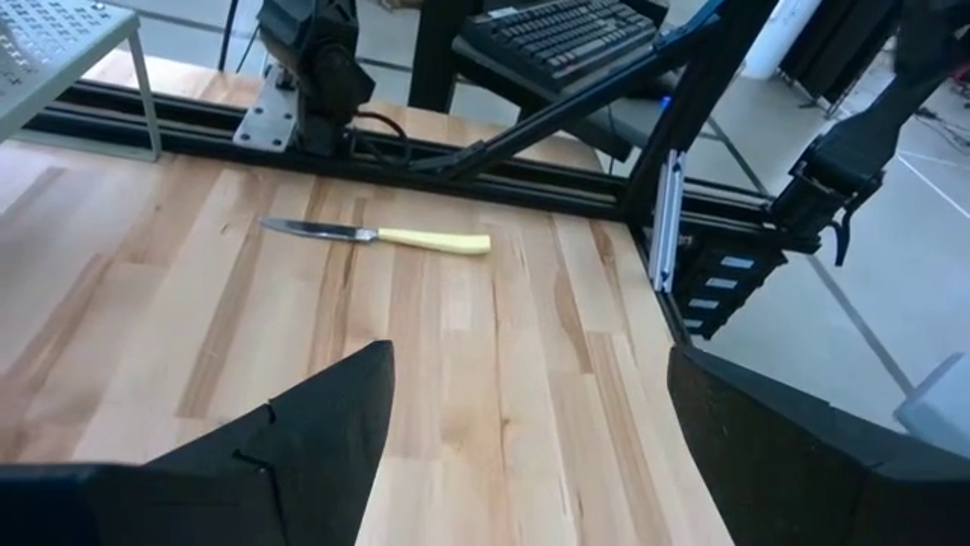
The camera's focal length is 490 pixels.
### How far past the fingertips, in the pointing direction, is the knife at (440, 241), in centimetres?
36.3cm

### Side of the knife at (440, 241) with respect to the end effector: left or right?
left

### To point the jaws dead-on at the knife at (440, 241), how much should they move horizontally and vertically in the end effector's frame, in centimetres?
5.9cm to the left, then 7.5cm down

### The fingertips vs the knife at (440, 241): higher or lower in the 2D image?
lower

